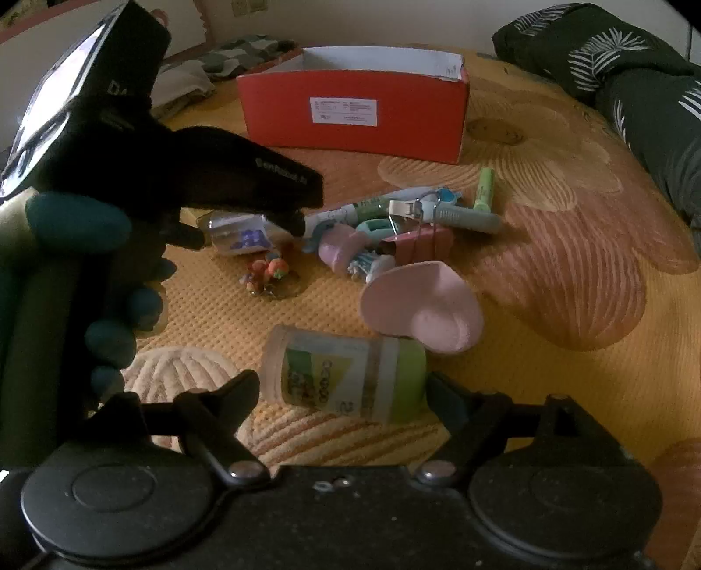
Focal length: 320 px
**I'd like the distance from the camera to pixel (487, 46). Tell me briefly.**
The depth is 90.6 cm.

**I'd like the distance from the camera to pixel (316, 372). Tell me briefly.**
The depth is 14.5 cm.

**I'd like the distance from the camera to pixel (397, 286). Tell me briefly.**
The depth is 21.2 cm.

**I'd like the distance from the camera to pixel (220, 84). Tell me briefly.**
The depth is 72.6 cm.

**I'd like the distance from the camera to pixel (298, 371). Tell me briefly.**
The depth is 14.6 cm.

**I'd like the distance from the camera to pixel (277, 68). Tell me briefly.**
The depth is 39.6 cm.

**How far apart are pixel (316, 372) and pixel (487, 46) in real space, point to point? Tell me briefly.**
About 140.5 cm.

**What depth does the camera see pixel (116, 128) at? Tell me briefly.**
Roughly 8.1 cm from the viewpoint.

